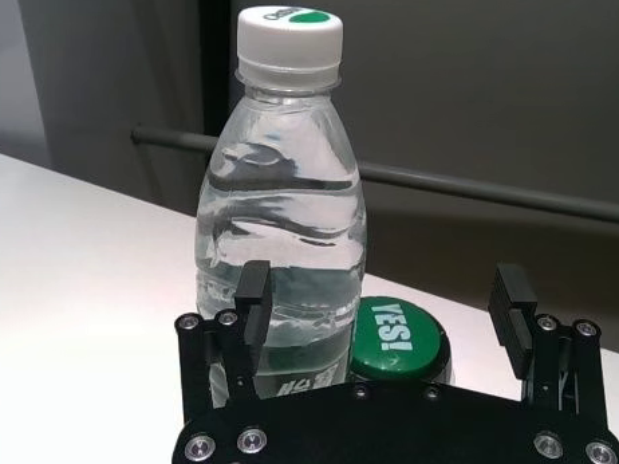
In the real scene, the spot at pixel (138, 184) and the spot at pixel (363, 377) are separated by 0.529 m, point to point.
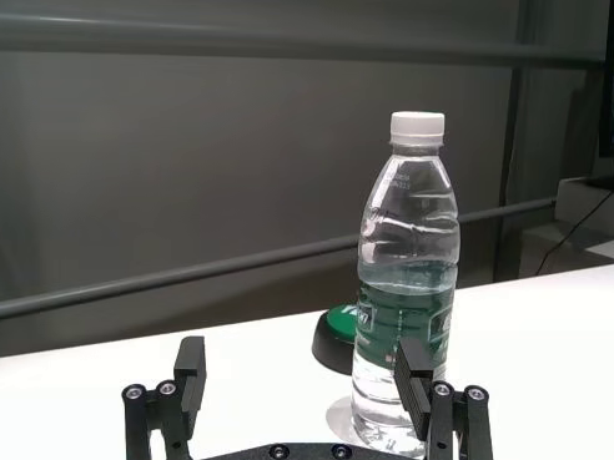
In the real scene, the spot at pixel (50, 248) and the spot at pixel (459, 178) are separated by 0.985 m, point to point.
